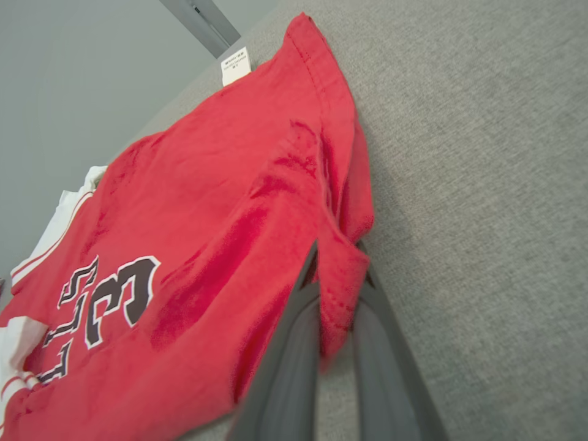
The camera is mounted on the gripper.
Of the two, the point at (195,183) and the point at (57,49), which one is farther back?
The point at (57,49)
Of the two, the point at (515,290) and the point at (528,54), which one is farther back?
The point at (528,54)
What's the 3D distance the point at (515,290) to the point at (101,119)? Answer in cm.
About 77.4 centimetres
